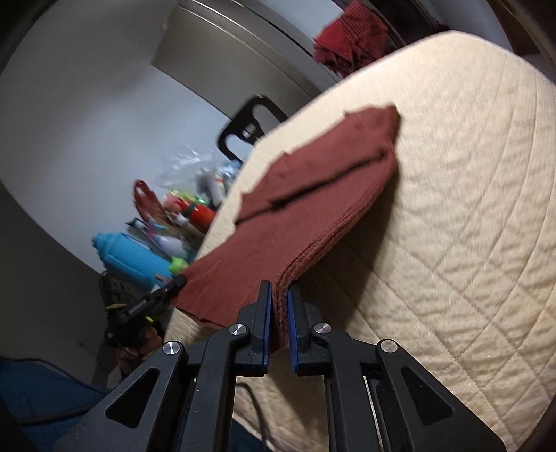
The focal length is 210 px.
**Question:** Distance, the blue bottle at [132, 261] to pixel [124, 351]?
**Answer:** about 19.3 inches

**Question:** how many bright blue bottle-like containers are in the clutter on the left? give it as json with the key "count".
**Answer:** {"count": 1}

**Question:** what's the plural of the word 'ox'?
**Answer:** oxen

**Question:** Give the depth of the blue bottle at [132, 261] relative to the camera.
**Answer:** about 24.8 inches

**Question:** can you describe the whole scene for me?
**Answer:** the view is tilted, with a cream quilted bed-like surface running up the right side and a reddish-brown garment laid across it. a black two-sided gripper reaches in from the bottom, and another dark gripper-like device is at the left by the garment's edge. behind that there's a clutter of colorful items, including something bright blue, next to a pale wall.

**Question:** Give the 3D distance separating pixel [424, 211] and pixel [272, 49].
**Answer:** about 49.0 inches

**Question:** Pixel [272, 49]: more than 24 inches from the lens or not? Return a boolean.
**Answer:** true

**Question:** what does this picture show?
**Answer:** a reddish-brown garment is stretched out across a cream quilted surface, with a dark gripper at the near end of it.

